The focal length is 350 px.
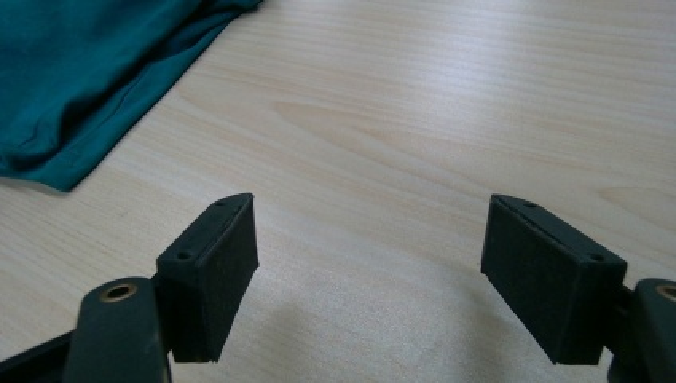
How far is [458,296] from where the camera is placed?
11.1cm

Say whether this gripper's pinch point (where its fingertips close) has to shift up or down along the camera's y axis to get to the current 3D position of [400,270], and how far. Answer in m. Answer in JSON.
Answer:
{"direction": "down", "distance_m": 0.020}

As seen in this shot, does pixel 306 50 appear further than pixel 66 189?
Yes

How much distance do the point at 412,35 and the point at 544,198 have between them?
125 mm

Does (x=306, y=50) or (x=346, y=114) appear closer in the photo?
(x=346, y=114)

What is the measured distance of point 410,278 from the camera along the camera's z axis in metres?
0.116

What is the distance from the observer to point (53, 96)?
0.186 metres

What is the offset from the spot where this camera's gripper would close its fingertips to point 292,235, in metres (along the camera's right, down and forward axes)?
(-0.026, 0.010, 0.018)

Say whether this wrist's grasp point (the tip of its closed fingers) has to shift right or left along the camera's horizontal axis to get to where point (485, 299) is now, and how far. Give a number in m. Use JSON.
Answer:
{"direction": "right", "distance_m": 0.038}

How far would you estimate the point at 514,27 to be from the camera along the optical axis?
201mm

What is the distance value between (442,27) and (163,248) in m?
0.192

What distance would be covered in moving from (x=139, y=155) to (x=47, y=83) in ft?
0.274

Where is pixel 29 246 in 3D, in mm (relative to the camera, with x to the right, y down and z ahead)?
(-123, 22, 138)

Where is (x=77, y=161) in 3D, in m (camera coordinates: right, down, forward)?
(-0.120, -0.014, 0.158)

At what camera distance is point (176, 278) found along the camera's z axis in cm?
6.4

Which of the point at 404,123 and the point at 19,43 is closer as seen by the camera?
the point at 404,123

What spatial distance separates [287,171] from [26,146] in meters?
0.129

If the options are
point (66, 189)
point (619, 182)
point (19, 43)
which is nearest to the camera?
point (619, 182)

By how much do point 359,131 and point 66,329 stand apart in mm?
133

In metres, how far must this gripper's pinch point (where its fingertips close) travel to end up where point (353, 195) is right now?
0.027

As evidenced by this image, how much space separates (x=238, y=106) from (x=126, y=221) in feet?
0.252

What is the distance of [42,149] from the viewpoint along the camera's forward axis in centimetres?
16.2

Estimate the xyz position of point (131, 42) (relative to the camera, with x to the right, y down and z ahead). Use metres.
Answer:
(-0.117, -0.085, 0.196)

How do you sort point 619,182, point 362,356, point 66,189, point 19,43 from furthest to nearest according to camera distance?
point 19,43, point 66,189, point 619,182, point 362,356

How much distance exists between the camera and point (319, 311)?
0.367ft

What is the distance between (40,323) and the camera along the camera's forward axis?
11.8cm

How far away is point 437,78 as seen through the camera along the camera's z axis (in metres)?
0.179
